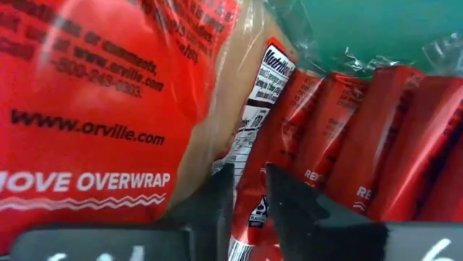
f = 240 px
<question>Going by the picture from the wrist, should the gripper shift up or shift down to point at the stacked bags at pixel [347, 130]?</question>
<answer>Up</answer>
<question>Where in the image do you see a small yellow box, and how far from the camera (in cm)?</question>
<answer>I don't see a small yellow box.</answer>
